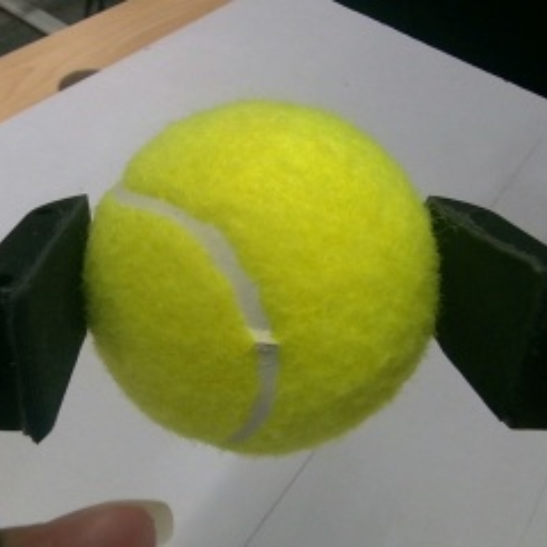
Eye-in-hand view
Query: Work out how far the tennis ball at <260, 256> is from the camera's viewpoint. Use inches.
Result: 2.5 in.
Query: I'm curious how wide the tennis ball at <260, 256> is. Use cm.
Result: 5.4 cm.
